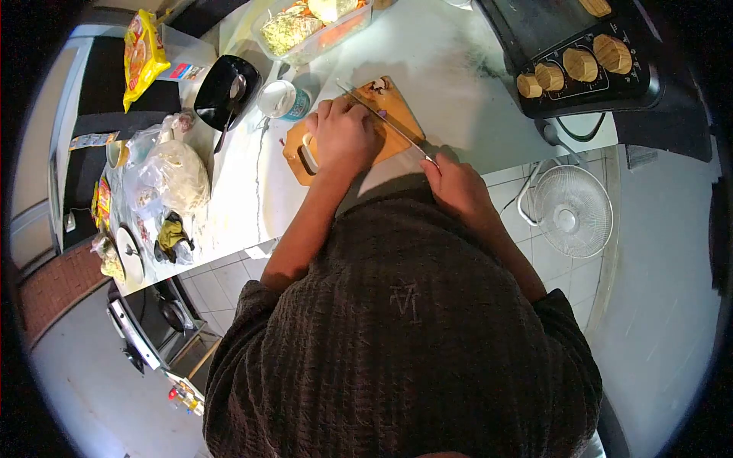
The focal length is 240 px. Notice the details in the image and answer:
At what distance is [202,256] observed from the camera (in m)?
0.52

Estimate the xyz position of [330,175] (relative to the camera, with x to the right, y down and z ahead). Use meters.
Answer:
(-0.052, -0.081, 0.305)

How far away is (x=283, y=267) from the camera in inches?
12.74

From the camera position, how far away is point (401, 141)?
36.8 cm

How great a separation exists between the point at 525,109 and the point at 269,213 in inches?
21.61

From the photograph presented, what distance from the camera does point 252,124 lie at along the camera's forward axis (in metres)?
0.39

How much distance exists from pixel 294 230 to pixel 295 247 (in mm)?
26

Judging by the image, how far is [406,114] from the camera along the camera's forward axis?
352 mm

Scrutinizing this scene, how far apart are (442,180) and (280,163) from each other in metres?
0.29

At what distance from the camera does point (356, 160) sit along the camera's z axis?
306 mm

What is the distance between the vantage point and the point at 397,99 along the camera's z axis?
344 millimetres

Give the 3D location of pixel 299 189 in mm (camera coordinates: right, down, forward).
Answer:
(-129, -85, 410)

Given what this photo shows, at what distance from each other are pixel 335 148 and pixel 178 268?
0.65 meters

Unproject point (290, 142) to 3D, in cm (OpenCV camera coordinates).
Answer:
(-14.5, -17.1, 38.8)

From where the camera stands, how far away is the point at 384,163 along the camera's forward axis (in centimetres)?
40.3

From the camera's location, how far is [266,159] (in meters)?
0.41
